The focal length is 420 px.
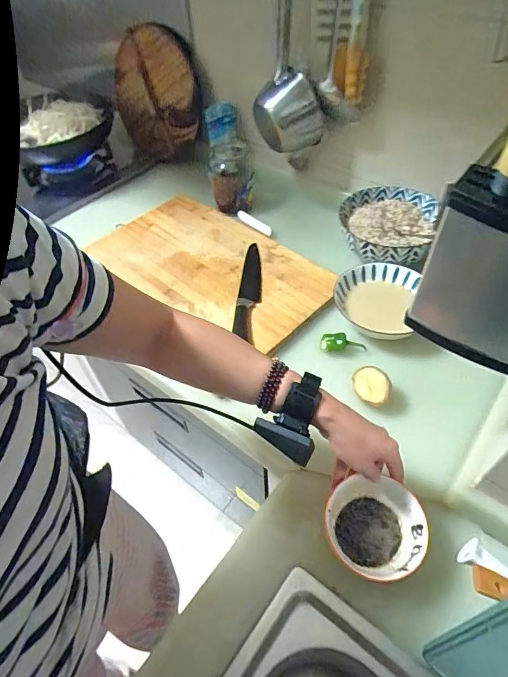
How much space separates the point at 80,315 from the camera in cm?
33.5

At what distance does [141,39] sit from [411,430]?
1.113 metres

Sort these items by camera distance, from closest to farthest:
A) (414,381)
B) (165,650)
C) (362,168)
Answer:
1. (165,650)
2. (414,381)
3. (362,168)

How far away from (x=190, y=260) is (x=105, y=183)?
49.7 cm

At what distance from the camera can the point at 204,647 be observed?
45.9 cm

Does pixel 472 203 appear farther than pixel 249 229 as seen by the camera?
No

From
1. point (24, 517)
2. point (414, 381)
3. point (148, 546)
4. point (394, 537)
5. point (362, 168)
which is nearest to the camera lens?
point (24, 517)

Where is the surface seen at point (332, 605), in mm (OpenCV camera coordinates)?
(90, 306, 477)

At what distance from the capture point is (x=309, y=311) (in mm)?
751

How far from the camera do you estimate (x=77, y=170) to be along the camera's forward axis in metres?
1.107

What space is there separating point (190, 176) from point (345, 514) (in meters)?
0.969

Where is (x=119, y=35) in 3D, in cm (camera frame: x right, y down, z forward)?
(-35.0, -78.9, 108.1)

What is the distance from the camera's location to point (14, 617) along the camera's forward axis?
30.8 centimetres

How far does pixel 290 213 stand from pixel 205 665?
0.911m

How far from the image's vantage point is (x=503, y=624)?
1.004 ft

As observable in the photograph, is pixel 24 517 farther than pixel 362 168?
No

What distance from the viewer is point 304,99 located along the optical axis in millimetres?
818

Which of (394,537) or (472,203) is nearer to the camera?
(472,203)

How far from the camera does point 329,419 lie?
1.458 ft

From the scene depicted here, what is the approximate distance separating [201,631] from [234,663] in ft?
0.158

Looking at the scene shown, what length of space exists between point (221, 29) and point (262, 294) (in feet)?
2.078

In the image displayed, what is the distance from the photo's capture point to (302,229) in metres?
1.040

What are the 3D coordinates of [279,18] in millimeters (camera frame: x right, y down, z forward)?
(47, -585, 758)
